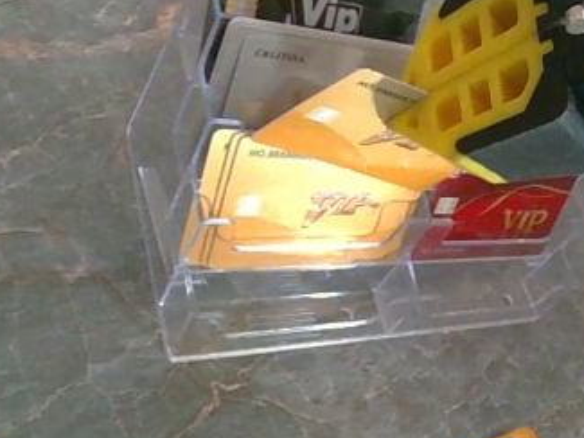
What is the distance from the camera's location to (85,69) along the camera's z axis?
1.018 feet

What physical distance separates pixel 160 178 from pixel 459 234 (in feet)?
0.43

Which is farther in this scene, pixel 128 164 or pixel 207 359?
pixel 128 164

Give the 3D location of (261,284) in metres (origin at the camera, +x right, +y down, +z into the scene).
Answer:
(-0.012, 0.027, 0.296)

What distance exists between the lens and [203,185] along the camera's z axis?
0.783 ft

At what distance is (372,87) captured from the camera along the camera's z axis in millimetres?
206

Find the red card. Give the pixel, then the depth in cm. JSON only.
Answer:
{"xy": [505, 212], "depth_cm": 31.5}

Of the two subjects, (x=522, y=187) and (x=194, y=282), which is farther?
(x=522, y=187)

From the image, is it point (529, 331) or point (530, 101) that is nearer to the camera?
point (530, 101)

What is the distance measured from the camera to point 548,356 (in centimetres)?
34.9

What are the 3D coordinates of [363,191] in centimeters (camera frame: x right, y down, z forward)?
(2.8, -1.1, 27.0)

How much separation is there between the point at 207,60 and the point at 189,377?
114 mm

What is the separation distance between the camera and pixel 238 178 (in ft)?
0.79

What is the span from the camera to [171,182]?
302mm

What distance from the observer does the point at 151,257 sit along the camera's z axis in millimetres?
280

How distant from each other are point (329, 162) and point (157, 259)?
8.0cm

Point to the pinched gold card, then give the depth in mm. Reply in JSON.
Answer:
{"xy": [326, 126], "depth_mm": 227}

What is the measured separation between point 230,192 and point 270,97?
35 millimetres

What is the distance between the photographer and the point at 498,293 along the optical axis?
0.35 meters
